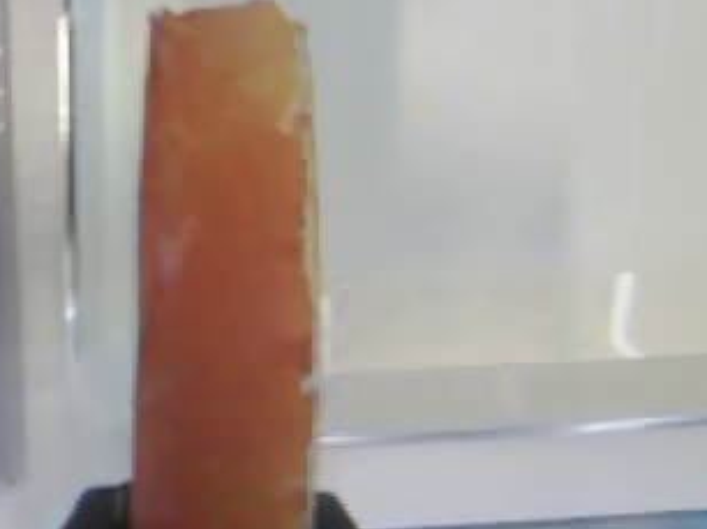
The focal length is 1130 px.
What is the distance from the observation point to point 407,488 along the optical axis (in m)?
0.314

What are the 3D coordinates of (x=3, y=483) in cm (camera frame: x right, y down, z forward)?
(-9.0, 5.7, 28.2)

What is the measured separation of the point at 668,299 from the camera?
31.9 centimetres

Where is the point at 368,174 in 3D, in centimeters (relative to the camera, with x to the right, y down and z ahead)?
(0.4, -2.3, 28.7)

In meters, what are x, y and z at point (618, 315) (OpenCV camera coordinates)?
(0.070, 0.014, 0.316)

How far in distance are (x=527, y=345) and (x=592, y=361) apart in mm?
19

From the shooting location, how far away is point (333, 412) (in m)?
0.289

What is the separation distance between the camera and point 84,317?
27.7 cm

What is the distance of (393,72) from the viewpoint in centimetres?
28.2

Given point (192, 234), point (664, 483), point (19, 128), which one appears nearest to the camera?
point (192, 234)

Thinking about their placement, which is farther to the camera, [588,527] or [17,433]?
[588,527]

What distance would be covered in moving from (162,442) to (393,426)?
0.646 feet

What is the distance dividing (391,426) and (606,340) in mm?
68

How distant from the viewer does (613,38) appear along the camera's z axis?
0.964 ft

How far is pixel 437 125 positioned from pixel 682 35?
65mm

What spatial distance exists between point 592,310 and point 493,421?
1.70 inches

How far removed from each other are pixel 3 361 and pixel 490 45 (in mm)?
144

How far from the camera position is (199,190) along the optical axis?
0.097 metres

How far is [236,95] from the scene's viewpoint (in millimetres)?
101

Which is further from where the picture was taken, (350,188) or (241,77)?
(350,188)

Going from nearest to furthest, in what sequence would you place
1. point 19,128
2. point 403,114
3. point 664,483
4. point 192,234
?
point 192,234 → point 19,128 → point 403,114 → point 664,483

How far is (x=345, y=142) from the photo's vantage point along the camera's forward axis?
0.283m

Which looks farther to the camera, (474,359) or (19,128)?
(474,359)
